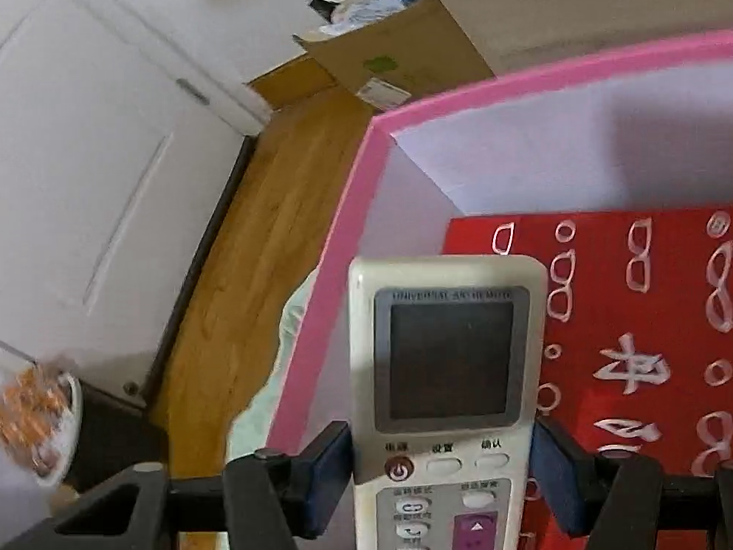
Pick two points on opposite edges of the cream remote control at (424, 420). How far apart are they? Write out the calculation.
Actual size ~ 4.3 cm
Opposite edges: (350, 420), (533, 420)
Size in pixels = 533 - 350 = 183 px
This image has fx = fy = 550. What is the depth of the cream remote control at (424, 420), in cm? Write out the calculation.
Depth = focal length * actual size / size in pixels = 550 * 4.3 / 183 = 12.9 cm
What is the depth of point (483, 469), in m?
0.130
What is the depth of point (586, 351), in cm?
24.1
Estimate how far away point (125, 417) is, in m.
0.984
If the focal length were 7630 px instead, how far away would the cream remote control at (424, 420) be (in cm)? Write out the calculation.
Depth = focal length * actual size / size in pixels = 7630 * 4.3 / 183 = 179.3 cm
